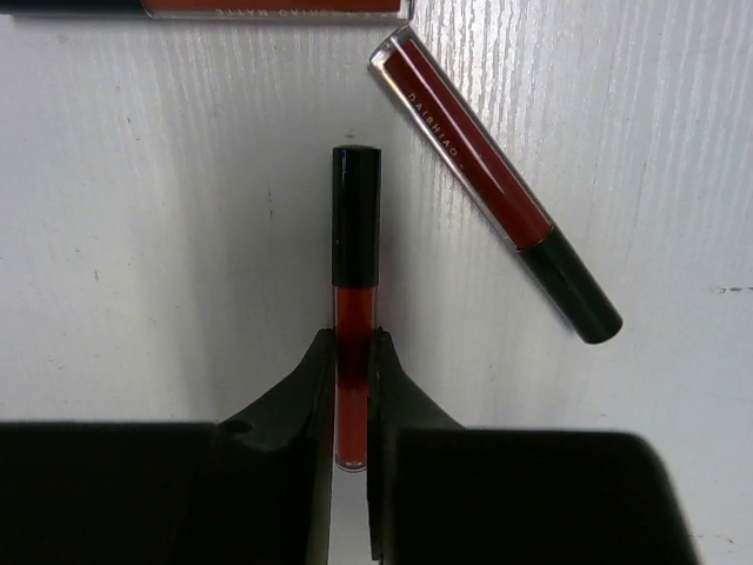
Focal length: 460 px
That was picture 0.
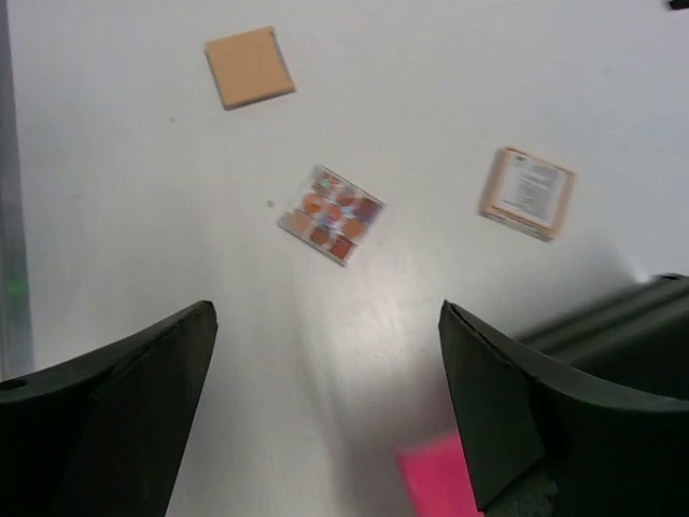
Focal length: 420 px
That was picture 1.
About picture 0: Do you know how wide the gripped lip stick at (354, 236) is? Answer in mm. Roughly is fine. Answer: Approx. 11mm.
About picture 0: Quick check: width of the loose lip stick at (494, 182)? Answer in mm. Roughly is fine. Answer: Approx. 13mm.
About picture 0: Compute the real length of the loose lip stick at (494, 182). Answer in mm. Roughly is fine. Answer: Approx. 102mm.
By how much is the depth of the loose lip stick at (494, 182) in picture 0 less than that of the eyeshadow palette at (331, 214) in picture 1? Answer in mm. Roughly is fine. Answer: 253mm.
